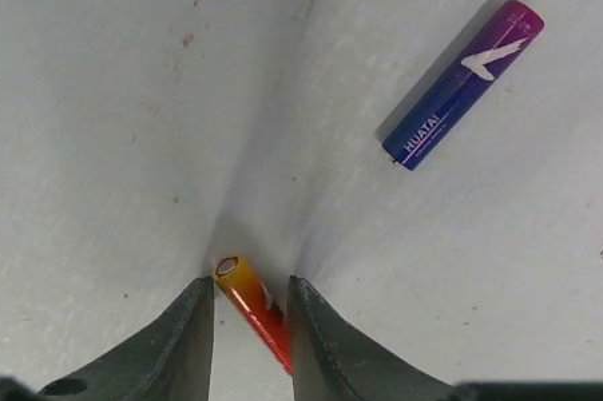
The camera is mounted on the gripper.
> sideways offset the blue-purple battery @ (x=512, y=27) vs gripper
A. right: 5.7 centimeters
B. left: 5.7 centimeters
A. right: 5.7 centimeters
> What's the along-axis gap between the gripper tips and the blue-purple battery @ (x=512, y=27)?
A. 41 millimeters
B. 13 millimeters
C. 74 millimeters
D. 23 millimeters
D. 23 millimeters
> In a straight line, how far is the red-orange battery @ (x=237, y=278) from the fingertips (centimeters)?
0.7 centimeters
